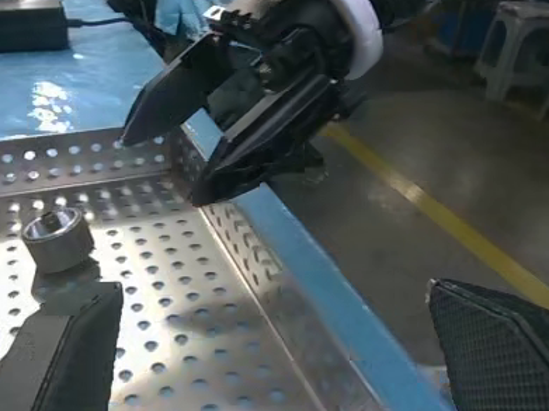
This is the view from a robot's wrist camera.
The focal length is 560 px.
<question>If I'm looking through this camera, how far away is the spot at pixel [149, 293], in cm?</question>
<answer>26.9</answer>
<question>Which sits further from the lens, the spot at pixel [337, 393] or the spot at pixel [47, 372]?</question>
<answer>spot at pixel [337, 393]</answer>
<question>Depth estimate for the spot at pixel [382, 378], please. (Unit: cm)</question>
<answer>23.6</answer>
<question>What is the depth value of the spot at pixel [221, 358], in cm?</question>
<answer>23.4</answer>
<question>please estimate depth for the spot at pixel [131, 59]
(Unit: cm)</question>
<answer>64.3</answer>
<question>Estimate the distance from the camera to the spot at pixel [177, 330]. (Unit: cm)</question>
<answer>24.6</answer>
